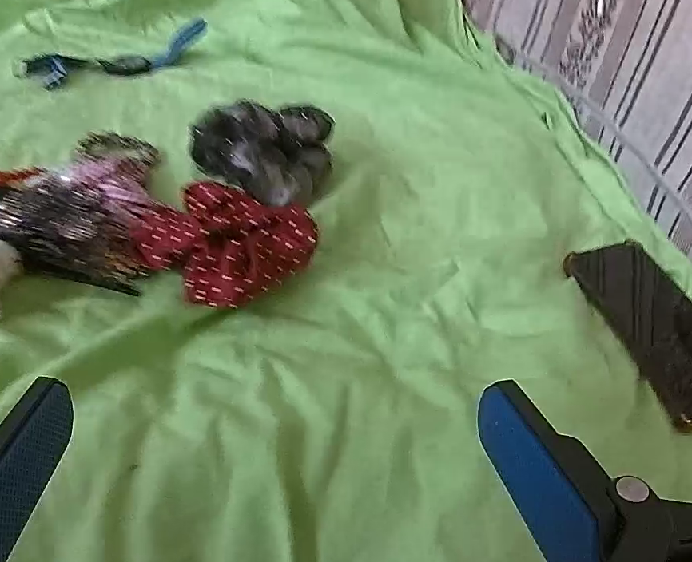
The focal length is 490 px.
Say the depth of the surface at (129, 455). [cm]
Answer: Looks like 17.8cm.
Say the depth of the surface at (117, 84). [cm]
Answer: Depth: 42.1cm.
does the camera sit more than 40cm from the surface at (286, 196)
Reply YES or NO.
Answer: NO.
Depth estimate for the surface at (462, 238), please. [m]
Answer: 0.322m from the camera.
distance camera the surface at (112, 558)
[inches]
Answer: About 5.7in from the camera.
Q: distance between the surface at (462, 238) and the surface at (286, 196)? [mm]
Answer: About 120mm apart.
